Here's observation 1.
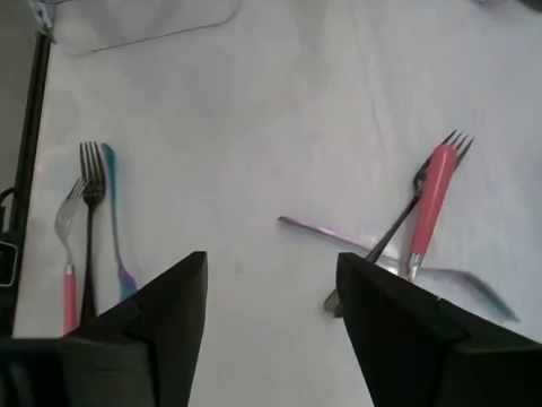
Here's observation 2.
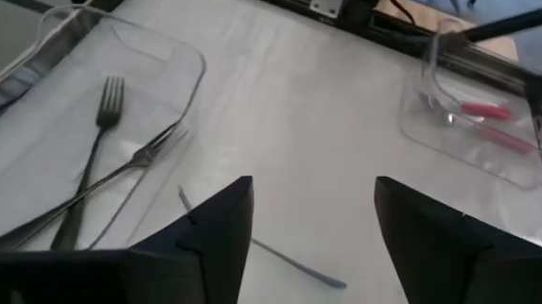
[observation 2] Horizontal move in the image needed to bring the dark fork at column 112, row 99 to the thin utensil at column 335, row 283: right.
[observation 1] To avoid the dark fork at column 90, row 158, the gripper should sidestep right.
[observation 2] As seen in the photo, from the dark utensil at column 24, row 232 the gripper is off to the right.
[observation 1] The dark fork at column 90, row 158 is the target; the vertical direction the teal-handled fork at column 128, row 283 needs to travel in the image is up.
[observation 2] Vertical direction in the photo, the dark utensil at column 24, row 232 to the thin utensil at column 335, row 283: down.
